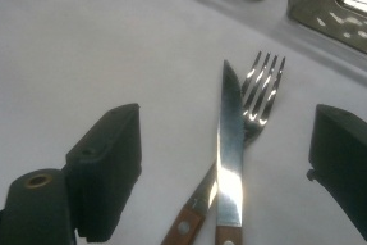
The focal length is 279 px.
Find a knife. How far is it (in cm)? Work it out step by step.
Location: (230, 141)
Opposite edges: (216, 158), (241, 159)
Apparent span = √((241 - 216)² + (159 - 158)²) = 25 px
Real span ≈ 1.4 cm
Distance from the camera = focal length · real span / apparent span = 279 · 1.4 / 25 = 15.6 cm
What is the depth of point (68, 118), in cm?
19.3
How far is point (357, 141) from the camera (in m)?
0.077
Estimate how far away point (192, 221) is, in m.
0.141
